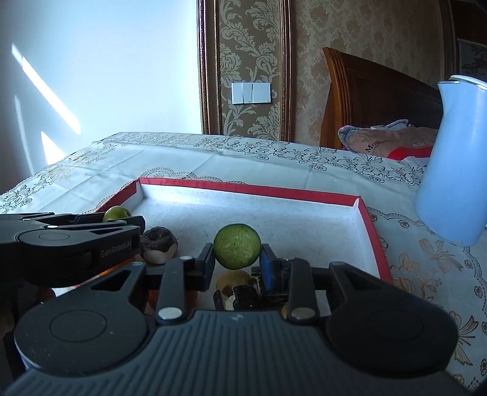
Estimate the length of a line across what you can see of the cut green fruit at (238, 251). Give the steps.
Physical span ~ 2.8 cm
Edges: (229, 224), (244, 267)
Span in the image = sqrt((244 - 229)**2 + (267 - 224)**2) = 46 px
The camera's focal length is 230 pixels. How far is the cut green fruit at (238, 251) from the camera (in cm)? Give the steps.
Distance from the camera = focal length * physical span / span in the image = 230 * 2.8 / 46 = 14.0 cm
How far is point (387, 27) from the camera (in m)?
0.987
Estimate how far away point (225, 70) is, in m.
0.812
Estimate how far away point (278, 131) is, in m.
1.017
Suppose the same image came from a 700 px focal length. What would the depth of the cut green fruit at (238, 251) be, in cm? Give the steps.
Distance from the camera = focal length * physical span / span in the image = 700 * 2.8 / 46 = 42.6 cm
